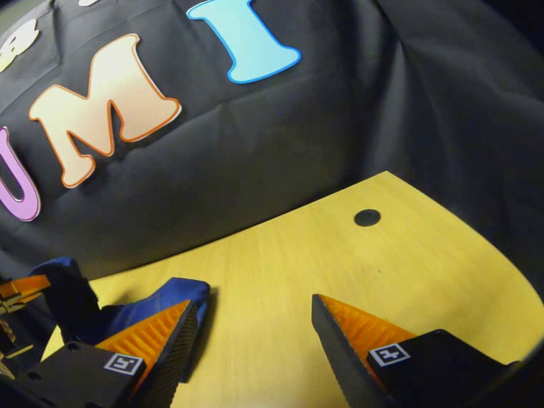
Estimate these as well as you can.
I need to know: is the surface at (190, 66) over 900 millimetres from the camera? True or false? False.
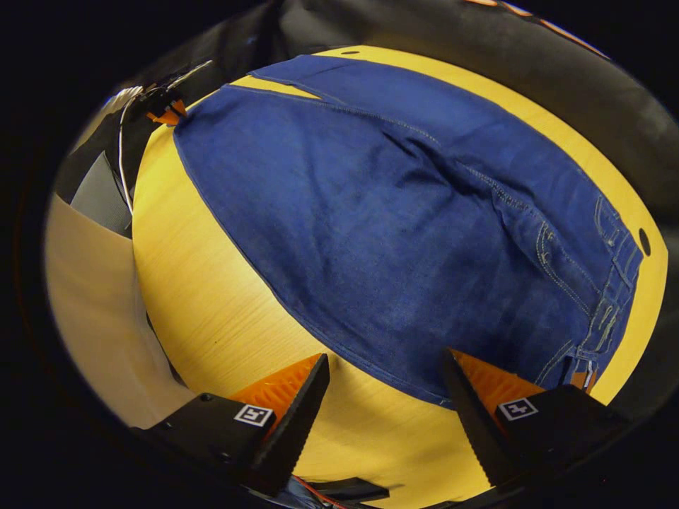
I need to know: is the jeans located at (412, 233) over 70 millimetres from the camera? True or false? True.
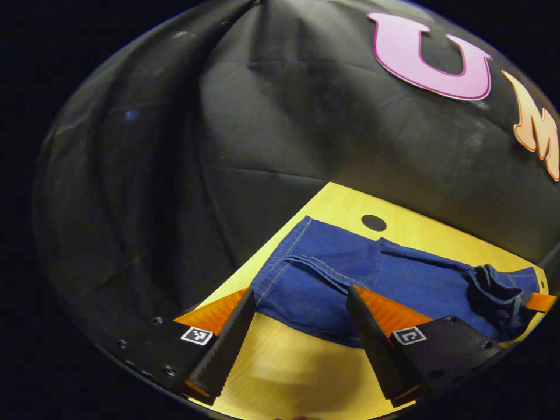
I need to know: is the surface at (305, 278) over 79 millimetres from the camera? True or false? True.
